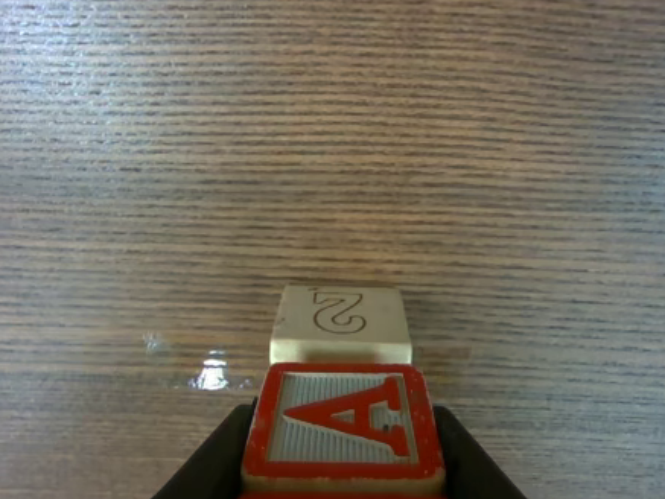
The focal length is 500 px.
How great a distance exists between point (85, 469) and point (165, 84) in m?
0.121

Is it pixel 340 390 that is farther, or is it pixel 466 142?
pixel 466 142

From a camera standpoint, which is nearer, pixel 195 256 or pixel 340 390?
pixel 340 390

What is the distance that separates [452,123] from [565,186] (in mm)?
33

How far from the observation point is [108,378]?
0.471ft

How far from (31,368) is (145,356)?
0.034 m

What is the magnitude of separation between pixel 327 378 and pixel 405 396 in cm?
1.4

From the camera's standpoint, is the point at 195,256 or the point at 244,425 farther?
the point at 195,256

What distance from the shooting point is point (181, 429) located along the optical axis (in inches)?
5.87

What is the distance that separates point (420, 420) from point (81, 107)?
0.103 meters

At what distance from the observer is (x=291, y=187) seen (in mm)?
123

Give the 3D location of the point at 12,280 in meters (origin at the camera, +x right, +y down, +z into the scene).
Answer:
(-0.086, 0.008, 0.134)

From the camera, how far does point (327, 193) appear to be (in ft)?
0.404

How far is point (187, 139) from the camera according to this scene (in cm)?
11.9

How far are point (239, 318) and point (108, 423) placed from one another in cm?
5.5

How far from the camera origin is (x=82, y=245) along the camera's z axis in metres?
0.130

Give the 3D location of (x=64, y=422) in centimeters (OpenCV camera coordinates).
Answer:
(-8.0, 5.2, 14.9)

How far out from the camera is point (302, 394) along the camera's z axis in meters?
0.085

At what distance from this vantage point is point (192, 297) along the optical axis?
0.439 ft

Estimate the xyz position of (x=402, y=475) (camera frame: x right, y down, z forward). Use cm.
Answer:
(1.0, 3.2, 7.0)

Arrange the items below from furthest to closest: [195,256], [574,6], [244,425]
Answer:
[195,256]
[574,6]
[244,425]

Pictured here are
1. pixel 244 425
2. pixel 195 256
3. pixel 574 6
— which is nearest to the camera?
pixel 244 425

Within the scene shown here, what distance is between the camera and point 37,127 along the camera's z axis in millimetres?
120
